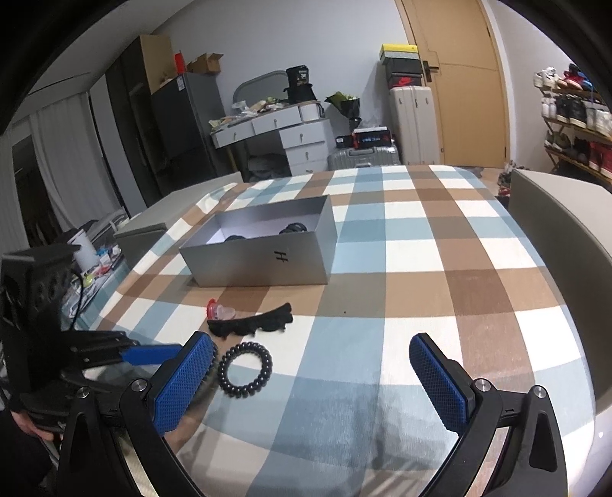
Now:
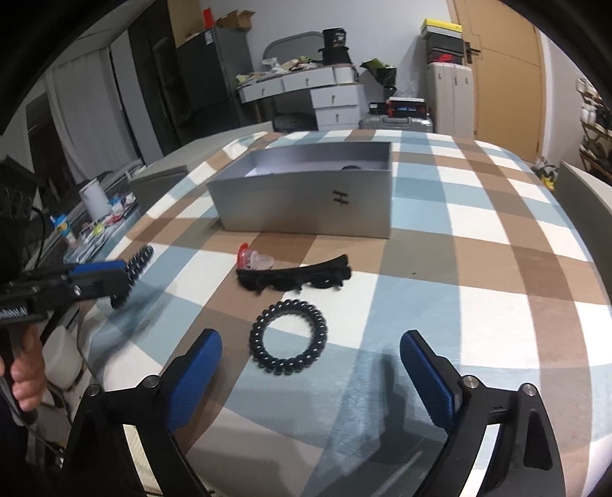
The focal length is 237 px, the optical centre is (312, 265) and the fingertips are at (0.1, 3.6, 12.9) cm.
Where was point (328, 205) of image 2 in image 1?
[274, 262]
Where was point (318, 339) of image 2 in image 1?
[264, 371]
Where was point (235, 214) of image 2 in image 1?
[204, 273]
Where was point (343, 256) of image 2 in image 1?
[287, 304]
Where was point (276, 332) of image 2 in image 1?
[236, 367]
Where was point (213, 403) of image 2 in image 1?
[192, 420]
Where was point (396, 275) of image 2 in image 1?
[330, 315]
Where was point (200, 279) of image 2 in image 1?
[180, 329]
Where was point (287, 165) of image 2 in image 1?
[246, 225]
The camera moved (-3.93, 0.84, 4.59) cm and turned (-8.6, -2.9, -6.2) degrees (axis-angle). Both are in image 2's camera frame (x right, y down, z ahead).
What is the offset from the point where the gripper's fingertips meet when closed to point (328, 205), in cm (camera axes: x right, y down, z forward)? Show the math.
Same point in image 1: (274, 262)
Lens distortion: small
Corrected for the turn = (274, 262) rotated by (8.6, 2.9, 6.2) degrees = (288, 223)
Shift in x = 288 - 328 = -40 px
Pixels from centre = 288 - 312 = -24 px
Depth = (focal length · move right - pixels from centre · move ahead) / shift = (237 · (-3.93) - (-24) · 4.59) / (-40) = (-931.41 - (-110.16)) / (-40) = -821.25 / (-40) = 20.5 cm
Right of the camera ≈ 1.5 cm
Down from the camera ≈ -5.4 cm
From the fingertips = (right, down, depth) - fingertips = (1.5, -5.4, 20.5) - (0.1, 3.6, 12.9) = (1.4, -9.0, 7.6) cm
Between the fingers? no
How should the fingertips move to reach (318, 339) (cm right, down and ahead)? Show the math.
Same point in image 1: (264, 371)
Lens distortion: too large to triangulate
Depth ≈ 13.7 cm
Right of the camera = (x - centre x) · depth / focal length = (318 - 312) · 13.7 / 237 = 0.3 cm
Down from the camera = (y - centre y) · depth / focal length = (339 - 265) · 13.7 / 237 = 4.3 cm
From the fingertips = (right, down, depth) - fingertips = (0.3, 4.3, 13.7) - (0.1, 3.6, 12.9) = (0.2, 0.7, 0.8) cm
Between the fingers? maybe
